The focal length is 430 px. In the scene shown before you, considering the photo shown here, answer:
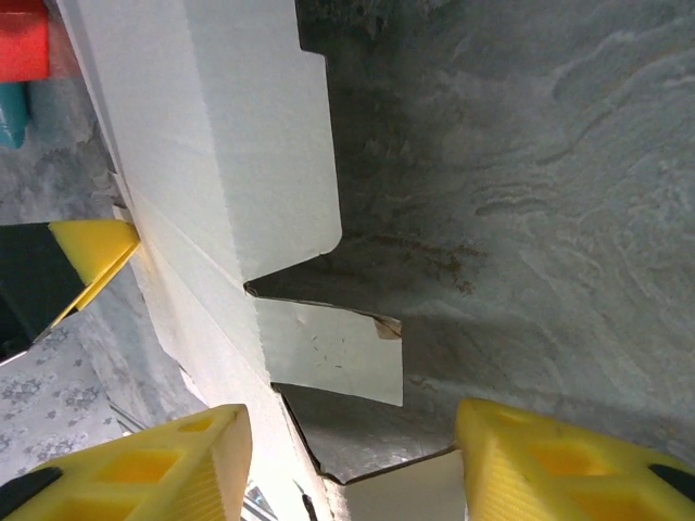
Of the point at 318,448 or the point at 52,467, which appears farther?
the point at 318,448

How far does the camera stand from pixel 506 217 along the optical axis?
0.10 metres

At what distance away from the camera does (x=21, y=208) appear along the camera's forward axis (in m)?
0.60

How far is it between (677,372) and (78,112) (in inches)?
13.16

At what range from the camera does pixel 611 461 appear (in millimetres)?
64

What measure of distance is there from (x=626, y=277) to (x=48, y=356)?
817 millimetres

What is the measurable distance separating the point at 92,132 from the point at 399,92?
24.8 centimetres

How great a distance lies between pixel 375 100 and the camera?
0.370 feet

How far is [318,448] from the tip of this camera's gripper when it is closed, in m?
0.14

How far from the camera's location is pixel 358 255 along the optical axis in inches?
5.54

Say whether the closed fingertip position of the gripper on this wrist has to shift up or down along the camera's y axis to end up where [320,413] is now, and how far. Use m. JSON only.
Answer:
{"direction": "down", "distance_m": 0.037}

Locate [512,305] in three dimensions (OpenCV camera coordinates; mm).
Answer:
(42, 11, 108)

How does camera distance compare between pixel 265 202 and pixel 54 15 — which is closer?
pixel 265 202

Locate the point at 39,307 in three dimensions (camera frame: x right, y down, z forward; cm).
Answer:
(-15.1, 2.3, 20.4)

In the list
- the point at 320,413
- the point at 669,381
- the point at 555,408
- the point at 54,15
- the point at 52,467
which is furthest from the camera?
the point at 54,15

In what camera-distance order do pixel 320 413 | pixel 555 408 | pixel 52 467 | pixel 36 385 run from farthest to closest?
pixel 36 385, pixel 320 413, pixel 555 408, pixel 52 467

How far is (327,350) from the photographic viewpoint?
4.32 inches

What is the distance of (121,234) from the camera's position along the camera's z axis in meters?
0.24

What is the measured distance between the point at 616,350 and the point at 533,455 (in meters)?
0.04

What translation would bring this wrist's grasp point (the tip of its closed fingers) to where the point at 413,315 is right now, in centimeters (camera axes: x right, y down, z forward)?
(1.9, -1.8, 4.1)

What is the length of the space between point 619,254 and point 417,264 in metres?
0.05

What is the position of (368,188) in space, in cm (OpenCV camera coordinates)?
(0.6, -2.2, 12.6)

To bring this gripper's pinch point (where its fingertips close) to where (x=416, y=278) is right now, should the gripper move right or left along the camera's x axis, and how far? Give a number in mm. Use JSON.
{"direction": "right", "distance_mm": 19}

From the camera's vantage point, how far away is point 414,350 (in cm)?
14.0

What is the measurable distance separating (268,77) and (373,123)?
3.6 cm

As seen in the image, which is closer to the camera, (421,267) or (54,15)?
(421,267)

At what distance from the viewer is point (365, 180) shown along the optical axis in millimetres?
126
